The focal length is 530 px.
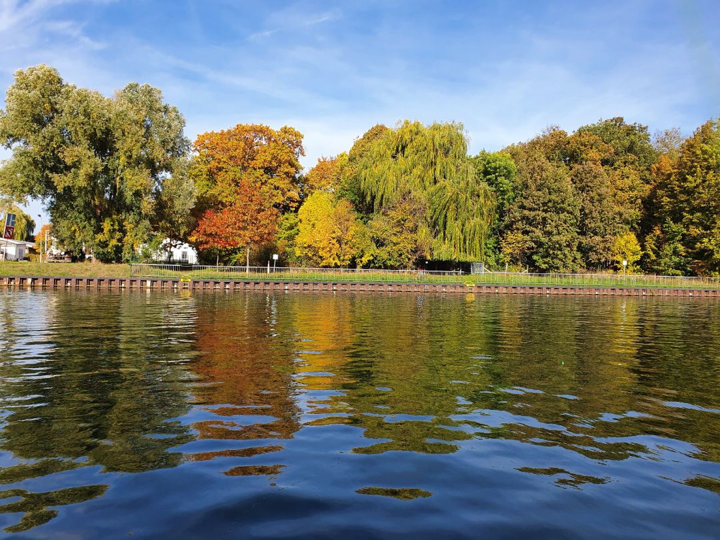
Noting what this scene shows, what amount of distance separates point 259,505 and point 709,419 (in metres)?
8.55

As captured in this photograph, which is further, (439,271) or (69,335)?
(439,271)

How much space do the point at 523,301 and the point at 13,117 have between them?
160 ft

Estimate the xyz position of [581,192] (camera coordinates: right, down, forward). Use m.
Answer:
(28.85, -10.14, 68.81)

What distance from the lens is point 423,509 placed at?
5.77 meters

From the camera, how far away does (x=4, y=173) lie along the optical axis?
48.9 m

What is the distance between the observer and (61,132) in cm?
5078

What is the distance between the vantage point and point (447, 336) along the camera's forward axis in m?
20.5

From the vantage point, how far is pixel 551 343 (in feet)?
63.8

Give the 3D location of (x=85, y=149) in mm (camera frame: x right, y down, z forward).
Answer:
(-25709, -11250, 49281)

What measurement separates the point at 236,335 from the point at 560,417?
1269 cm

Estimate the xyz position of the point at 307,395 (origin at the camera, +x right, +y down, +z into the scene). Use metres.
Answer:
(-1.05, 2.53, 10.59)

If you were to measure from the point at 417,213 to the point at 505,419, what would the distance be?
159ft

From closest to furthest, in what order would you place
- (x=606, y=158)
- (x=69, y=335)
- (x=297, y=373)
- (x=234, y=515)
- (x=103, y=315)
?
(x=234, y=515) < (x=297, y=373) < (x=69, y=335) < (x=103, y=315) < (x=606, y=158)

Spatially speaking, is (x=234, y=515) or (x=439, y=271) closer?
(x=234, y=515)

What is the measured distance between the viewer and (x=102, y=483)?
6270 millimetres

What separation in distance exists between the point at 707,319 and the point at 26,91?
5773cm

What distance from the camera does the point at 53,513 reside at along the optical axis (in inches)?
217

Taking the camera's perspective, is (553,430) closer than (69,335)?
Yes

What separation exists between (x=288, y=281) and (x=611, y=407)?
147 feet

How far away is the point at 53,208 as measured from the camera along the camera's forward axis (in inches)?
2061

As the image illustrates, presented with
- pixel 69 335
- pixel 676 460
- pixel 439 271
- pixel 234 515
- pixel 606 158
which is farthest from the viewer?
pixel 606 158

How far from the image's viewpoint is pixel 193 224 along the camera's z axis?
6119cm
